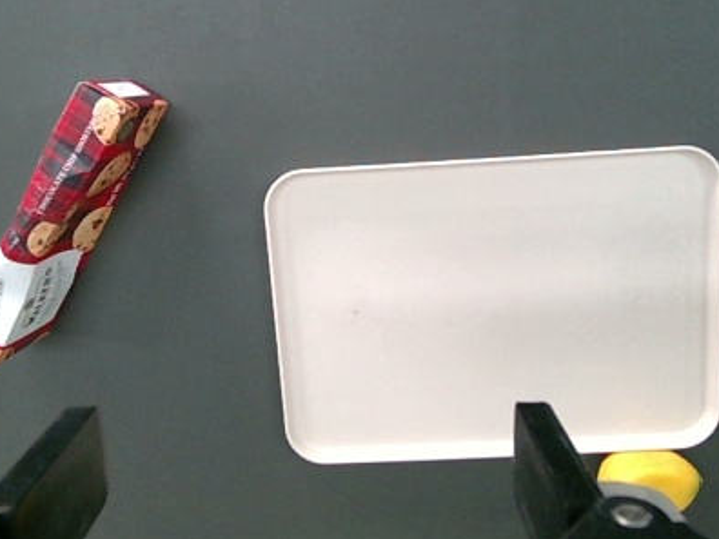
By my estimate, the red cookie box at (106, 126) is 51.7 centimeters from the camera.
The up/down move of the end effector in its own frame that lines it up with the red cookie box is 3.4 centimeters up.
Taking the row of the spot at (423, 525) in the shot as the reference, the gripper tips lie above it.
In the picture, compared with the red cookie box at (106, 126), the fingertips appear lower.
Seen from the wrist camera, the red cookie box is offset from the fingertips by 16.9 centimeters left.
